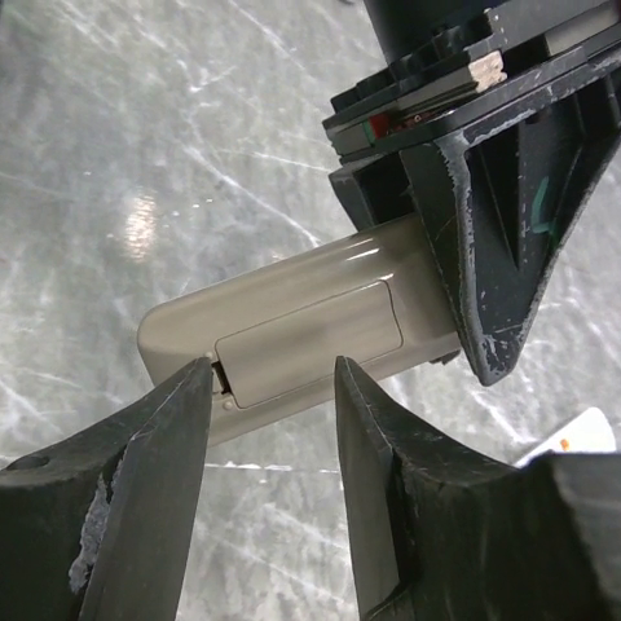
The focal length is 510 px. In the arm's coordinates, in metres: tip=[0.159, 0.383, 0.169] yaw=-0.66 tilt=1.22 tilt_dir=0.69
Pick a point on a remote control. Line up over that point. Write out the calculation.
Remote control: at (305, 325)
Where the gripper would land: (270, 370)
Gap right in the picture ≈ 0.007 m
Gap up in the picture ≈ 0.013 m
Picture right, in the arm's axes = (cos(yaw), sin(yaw)) = (cos(-0.66), sin(-0.66)) = (0.790, -0.613)
Picture up, in the arm's axes = (-sin(yaw), cos(yaw)) = (0.613, 0.790)
Move = gap right * picture right + gap up * picture up = 0.007 * (0.790, -0.613) + 0.013 * (0.613, 0.790) = (0.013, 0.006) m
New position = tip + move = (0.159, 0.383) + (0.013, 0.006) = (0.172, 0.389) m
Length of the move = sqrt(0.013^2 + 0.006^2) = 0.014 m
Lined up before the move (within 0.02 m)? 0.014 < 0.02, so yes
